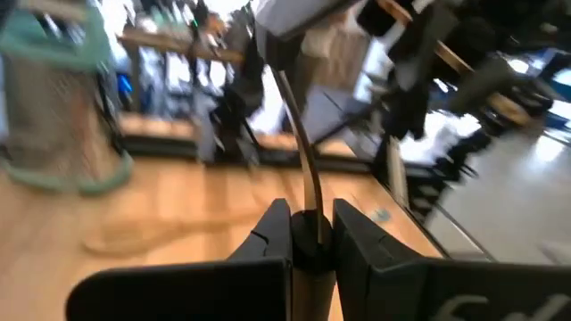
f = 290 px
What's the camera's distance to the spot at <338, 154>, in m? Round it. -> Depth: 0.74 m.
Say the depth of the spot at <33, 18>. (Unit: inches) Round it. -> It's about 14 in away.
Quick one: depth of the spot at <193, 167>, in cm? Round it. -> Approximately 57 cm.
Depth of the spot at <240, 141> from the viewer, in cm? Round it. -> It's about 60 cm away.
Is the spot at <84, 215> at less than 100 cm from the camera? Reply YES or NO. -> YES
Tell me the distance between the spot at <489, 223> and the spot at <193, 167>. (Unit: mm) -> Best guess: 2680 mm.
